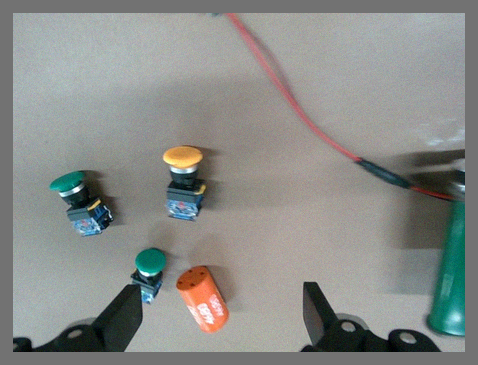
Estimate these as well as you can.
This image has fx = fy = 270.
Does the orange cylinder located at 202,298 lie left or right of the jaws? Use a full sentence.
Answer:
In the photo, the orange cylinder located at 202,298 is found to the left of the gripper.
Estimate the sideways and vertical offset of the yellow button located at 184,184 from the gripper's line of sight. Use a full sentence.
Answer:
Pointing the fingers straight at the yellow button located at 184,184 calls for a shift of 50mm to the left and 51mm up.
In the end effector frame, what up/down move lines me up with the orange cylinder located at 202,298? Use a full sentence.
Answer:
The tool-frame vertical offset from the gripper line to the orange cylinder located at 202,298 comes out to 100mm down.
